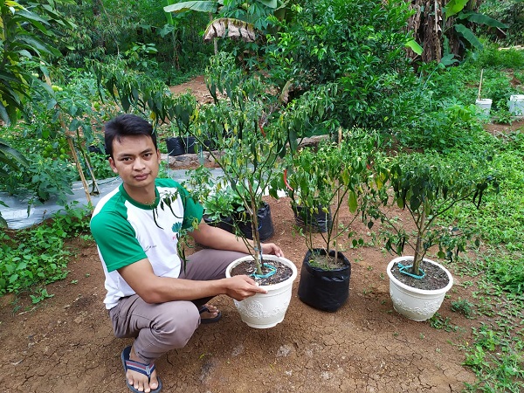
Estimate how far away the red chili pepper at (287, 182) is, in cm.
186.6
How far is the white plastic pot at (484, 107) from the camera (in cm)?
654.7
